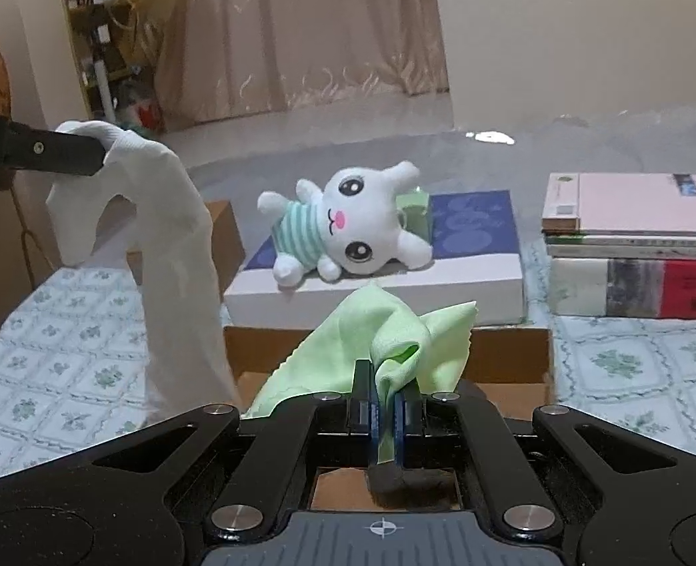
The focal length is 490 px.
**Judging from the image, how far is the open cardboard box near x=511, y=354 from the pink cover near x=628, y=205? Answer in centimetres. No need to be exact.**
24 cm

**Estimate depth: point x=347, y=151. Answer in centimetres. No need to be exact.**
126 cm

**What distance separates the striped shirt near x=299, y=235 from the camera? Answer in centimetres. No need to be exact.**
57 cm

